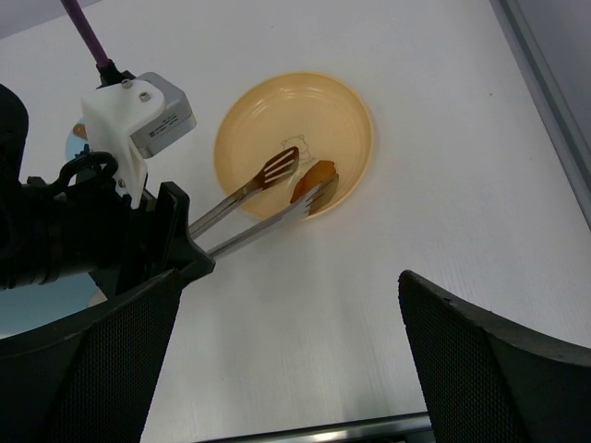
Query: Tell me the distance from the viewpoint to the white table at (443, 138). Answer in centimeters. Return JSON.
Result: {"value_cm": 41.7}
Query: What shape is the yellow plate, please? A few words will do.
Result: Round, like a circle
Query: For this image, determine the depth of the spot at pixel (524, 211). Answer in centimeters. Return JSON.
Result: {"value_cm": 37.6}
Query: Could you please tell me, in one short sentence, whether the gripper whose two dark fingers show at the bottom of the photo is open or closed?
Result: The gripper is open.
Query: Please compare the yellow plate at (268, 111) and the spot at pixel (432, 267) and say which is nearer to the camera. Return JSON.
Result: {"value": "spot at pixel (432, 267)"}
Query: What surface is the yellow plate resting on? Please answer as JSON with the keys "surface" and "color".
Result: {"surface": "table", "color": "white"}
